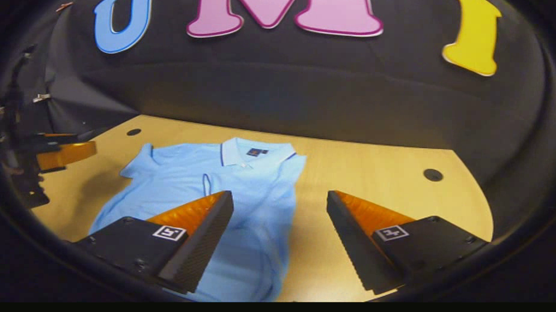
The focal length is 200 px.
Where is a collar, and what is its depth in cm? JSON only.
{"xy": [280, 150], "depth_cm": 44.2}
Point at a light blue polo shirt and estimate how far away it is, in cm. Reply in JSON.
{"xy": [240, 269], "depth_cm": 18.7}
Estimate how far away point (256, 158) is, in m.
0.435
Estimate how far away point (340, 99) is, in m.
0.402
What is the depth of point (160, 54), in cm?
41.6
